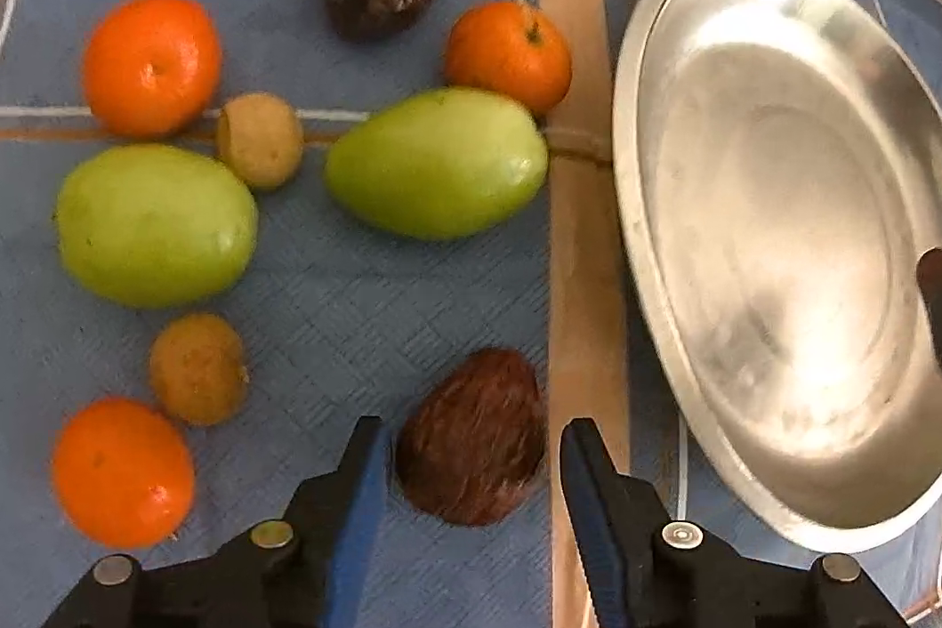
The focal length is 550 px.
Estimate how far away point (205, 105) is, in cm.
12.6
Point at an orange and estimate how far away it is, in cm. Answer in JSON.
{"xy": [122, 470], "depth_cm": 9.5}
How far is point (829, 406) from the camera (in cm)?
17.5
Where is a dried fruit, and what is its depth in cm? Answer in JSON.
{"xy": [468, 458], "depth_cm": 11.6}
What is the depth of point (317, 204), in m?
0.14
